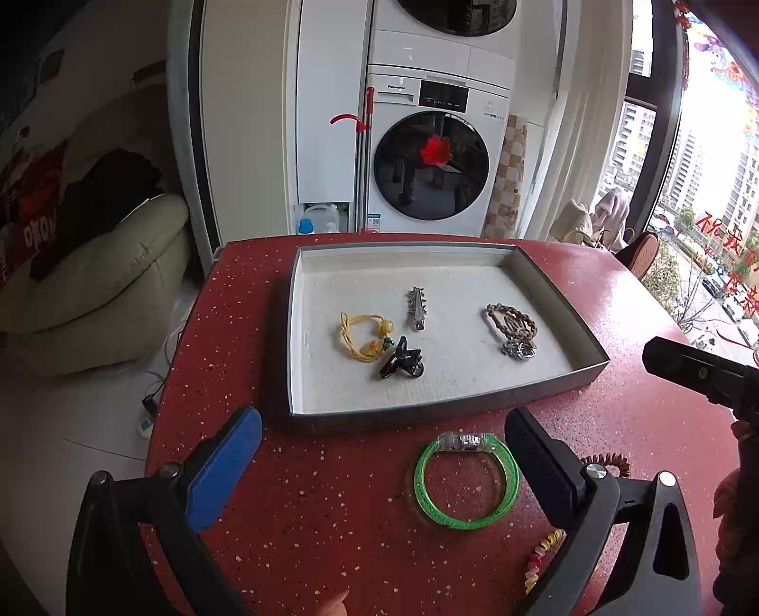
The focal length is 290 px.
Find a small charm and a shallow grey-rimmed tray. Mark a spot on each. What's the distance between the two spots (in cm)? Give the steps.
Small charm: at (404, 360), depth ≈ 23.4 cm
Shallow grey-rimmed tray: at (336, 392), depth ≈ 22.5 cm
Gap in the image plane ≈ 6.0 cm
Depth gap = 23.4 − 22.5 = 0.9 cm
Total distance = √(gap in the image plane² + depth gap²) = √(6.0² + 0.9²) = 6.1 cm
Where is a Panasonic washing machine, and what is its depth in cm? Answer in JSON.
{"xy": [439, 129], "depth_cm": 95.3}
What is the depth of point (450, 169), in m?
1.085
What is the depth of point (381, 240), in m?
0.410
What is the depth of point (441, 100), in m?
0.860
